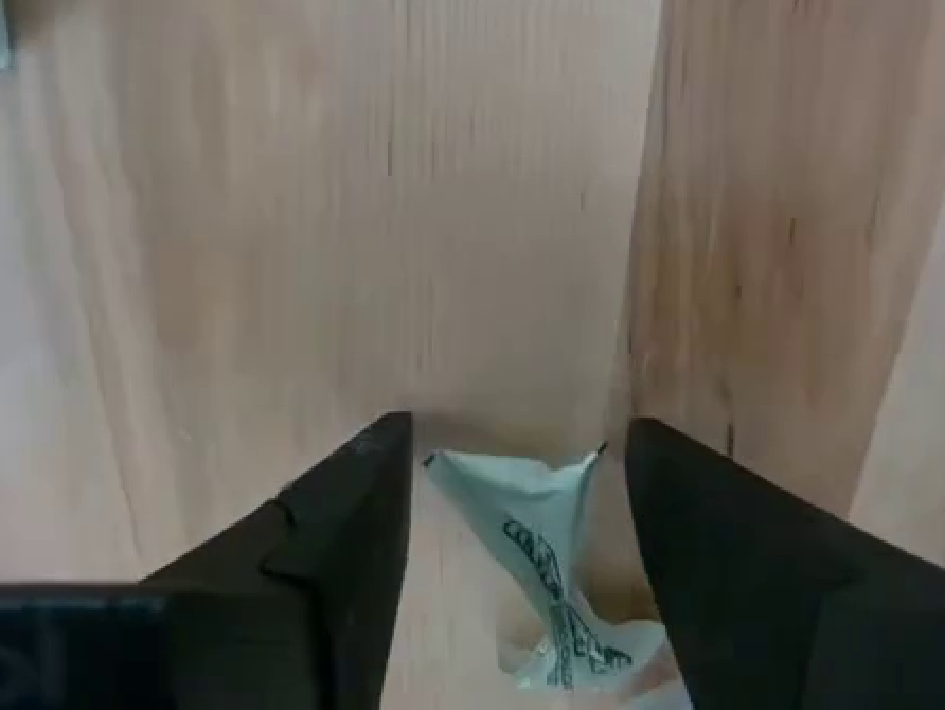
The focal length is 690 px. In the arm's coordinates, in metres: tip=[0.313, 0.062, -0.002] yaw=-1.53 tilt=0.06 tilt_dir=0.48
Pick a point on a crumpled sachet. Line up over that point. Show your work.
Crumpled sachet: pixel (541, 552)
Spot straight below the gripper: (530, 454)
Offset right in the image ≈ 0.001 m
Offset up in the image ≈ -0.017 m
Image right, in the arm's axes = (cos(yaw), sin(yaw)) = (cos(-1.53), sin(-1.53)) = (0.041, -0.999)
Image up, in the arm's axes = (-sin(yaw), cos(yaw)) = (0.999, 0.041)
Move = offset right × image right + offset up × image up = 0.001 × (0.041, -0.999) + (-0.017) × (0.999, 0.041) = (-0.017, -0.002) m
Goal = tip + move = (0.313, 0.062) + (-0.017, -0.002) = (0.296, 0.060) m
Length of the move = √((-0.017)² + (-0.002)²) = 0.017 m
Lined up to begin with (within 0.02 m)? 0.017 < 0.02, so yes
